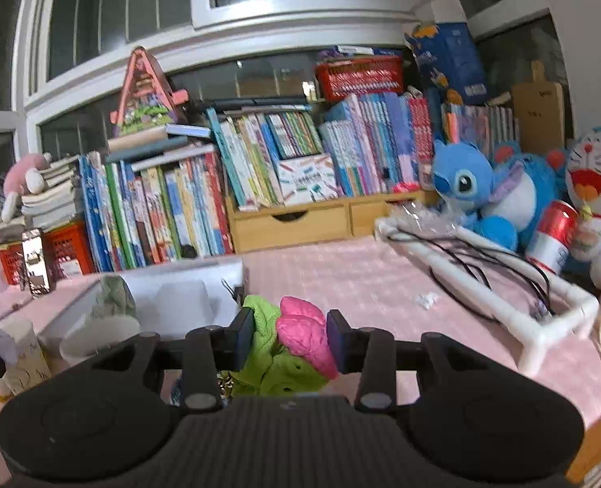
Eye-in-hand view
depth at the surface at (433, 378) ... 68 mm
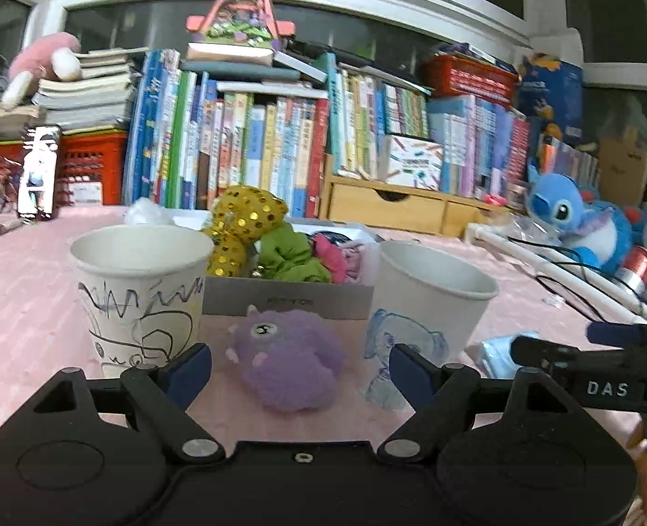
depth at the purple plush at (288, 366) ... 179 mm
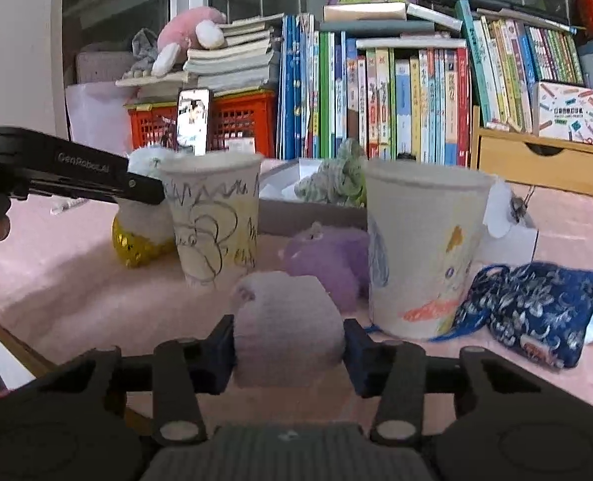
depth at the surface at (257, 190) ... 245 mm
